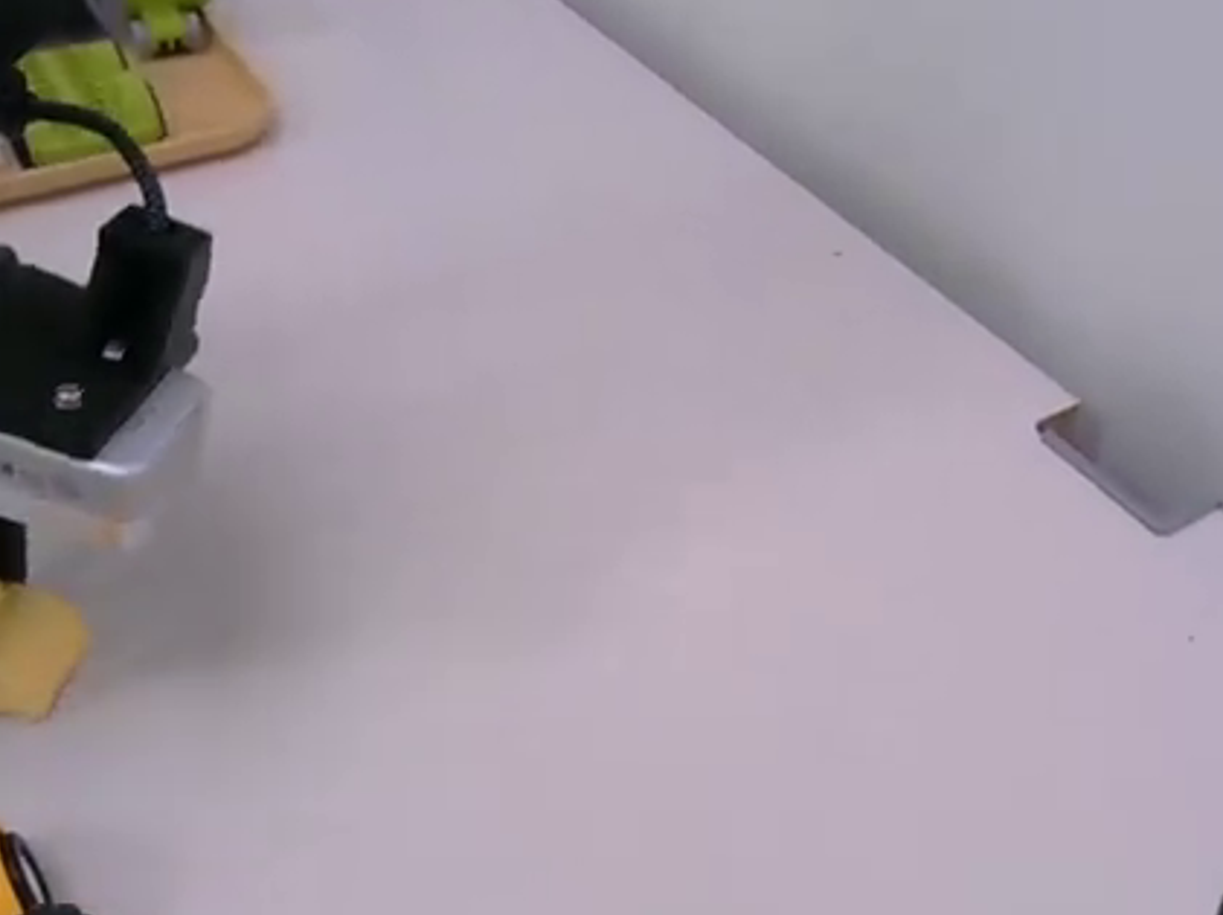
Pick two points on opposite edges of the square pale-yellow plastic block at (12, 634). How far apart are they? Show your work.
Physical span ≈ 3.4 cm
Opposite edges: (0, 711), (20, 588)
Span in pixels = √((20 − 0)² + (711 − 588)²) = 125 px
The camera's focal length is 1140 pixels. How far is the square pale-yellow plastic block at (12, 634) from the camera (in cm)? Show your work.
Distance = focal length × physical span / span in pixels = 1140 × 3.4 / 125 = 31.0 cm
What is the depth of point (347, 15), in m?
0.629
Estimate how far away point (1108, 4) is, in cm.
39.7
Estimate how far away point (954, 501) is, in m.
0.400
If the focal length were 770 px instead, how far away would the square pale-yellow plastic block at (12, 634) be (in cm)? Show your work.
Distance = focal length × physical span / span in pixels = 770 × 3.4 / 125 = 20.9 cm
